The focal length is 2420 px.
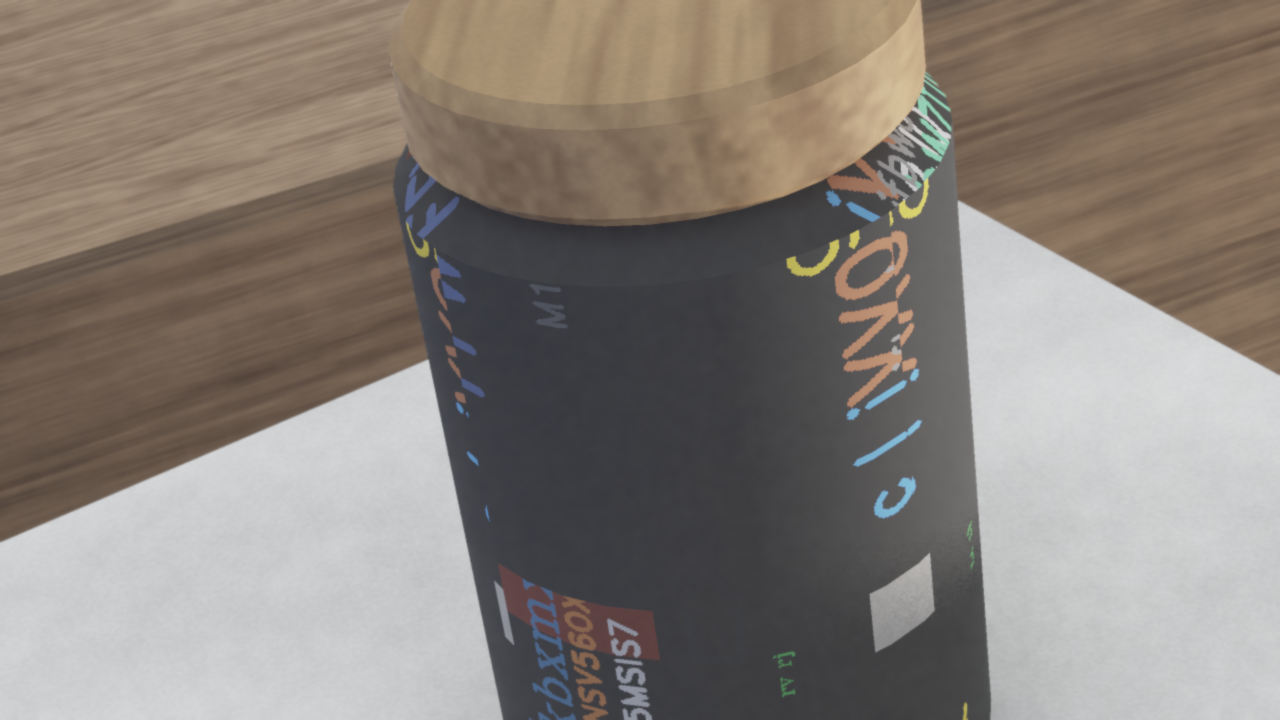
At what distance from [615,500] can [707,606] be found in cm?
1.8

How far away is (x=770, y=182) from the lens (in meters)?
0.265

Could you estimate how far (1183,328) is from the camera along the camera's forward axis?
424 millimetres

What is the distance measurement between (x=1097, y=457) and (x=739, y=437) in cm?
13.4

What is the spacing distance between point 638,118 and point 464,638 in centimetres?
13.8

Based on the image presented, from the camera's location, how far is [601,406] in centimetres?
27.6

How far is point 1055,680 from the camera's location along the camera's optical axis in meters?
0.349

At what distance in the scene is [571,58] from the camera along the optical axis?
271 mm

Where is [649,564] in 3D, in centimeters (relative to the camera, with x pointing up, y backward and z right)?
(-2.4, -28.7, 0.1)

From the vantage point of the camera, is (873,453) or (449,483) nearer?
(873,453)

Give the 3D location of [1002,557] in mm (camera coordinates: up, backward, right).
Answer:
(-31, -375, 56)

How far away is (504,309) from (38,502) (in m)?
0.614

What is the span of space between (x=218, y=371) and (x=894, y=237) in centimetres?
61.0

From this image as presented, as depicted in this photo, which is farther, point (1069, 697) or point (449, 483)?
point (449, 483)

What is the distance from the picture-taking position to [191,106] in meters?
3.580

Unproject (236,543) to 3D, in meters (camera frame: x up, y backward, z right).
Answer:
(-0.031, -0.405, -0.068)

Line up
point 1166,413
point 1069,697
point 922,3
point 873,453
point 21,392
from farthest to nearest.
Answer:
point 922,3
point 21,392
point 1166,413
point 1069,697
point 873,453

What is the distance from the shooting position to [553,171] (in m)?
0.264

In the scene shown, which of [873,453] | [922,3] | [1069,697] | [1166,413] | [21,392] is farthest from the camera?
[922,3]

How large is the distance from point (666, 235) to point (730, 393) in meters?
0.020

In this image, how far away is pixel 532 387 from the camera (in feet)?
0.916

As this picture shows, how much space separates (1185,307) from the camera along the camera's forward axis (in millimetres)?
1023

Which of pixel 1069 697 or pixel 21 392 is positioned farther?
pixel 21 392
